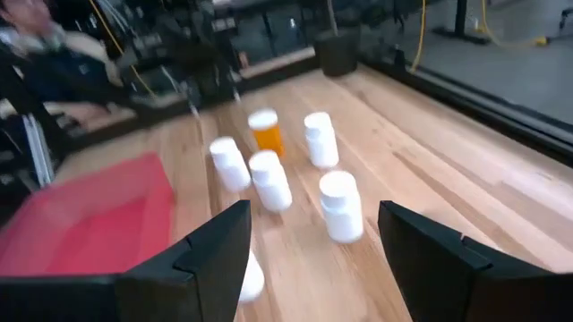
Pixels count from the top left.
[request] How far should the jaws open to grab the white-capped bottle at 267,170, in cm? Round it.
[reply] About 4 cm
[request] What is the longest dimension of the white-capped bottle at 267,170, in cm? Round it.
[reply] About 8 cm
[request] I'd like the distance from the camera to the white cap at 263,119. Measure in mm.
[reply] About 447 mm
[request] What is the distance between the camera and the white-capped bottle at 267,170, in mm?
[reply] About 336 mm
